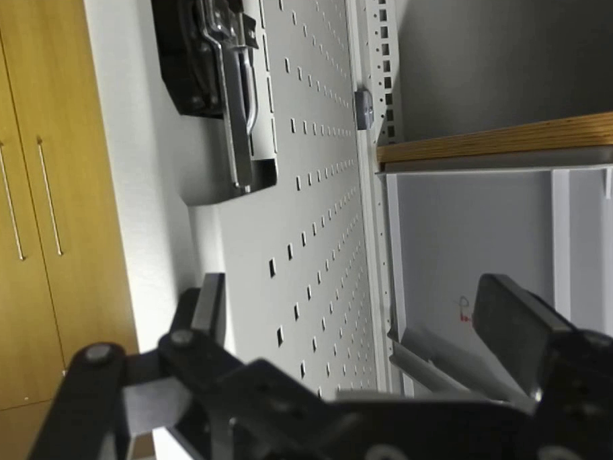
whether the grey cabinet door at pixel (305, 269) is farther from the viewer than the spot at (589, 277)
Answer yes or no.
no

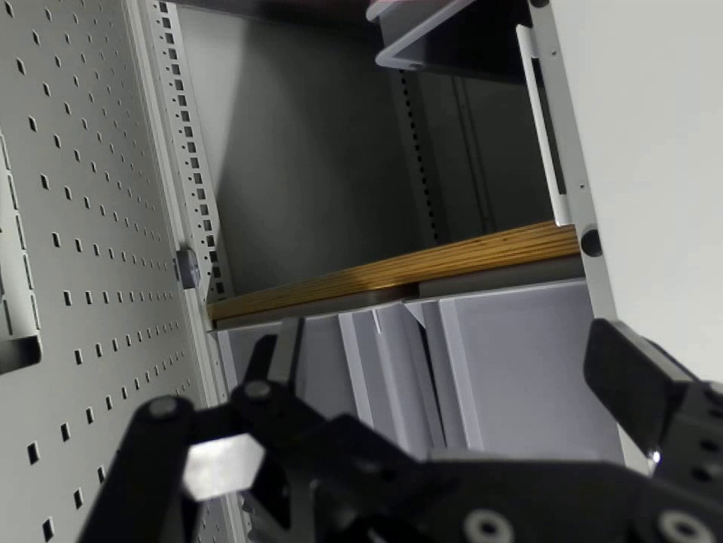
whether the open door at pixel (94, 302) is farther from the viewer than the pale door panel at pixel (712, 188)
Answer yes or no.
yes

